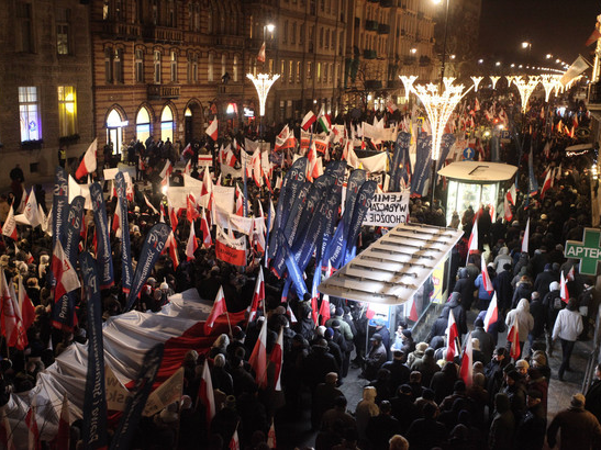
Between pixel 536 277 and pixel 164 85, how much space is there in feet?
90.1

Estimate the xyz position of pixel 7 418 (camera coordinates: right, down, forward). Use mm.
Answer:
(-3490, 2307, 8201)

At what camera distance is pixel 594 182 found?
27827 mm

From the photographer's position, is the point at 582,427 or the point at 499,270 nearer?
the point at 582,427

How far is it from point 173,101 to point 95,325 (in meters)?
34.1

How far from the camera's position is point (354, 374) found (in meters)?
12.3

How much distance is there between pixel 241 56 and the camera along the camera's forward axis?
151 ft

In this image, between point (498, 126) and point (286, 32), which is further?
point (286, 32)

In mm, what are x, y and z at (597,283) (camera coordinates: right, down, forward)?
(6573, 1303, 15463)

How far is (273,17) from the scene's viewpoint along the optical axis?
49.5 meters

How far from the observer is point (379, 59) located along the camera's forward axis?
2990 inches

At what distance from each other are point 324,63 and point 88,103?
32.3 m

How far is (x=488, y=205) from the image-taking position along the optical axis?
65.8ft

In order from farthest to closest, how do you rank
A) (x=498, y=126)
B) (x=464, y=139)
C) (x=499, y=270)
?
1. (x=498, y=126)
2. (x=464, y=139)
3. (x=499, y=270)

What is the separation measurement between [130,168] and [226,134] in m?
7.98

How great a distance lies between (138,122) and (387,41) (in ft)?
159

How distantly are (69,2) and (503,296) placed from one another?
81.3 ft

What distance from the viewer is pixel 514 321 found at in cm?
1173

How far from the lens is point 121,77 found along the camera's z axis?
35279mm

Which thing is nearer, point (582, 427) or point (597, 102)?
point (582, 427)

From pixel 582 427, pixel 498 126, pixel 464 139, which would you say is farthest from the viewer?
pixel 498 126

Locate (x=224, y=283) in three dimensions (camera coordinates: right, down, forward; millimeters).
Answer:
(-1482, 1149, 13535)

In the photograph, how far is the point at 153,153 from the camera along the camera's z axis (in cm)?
3259
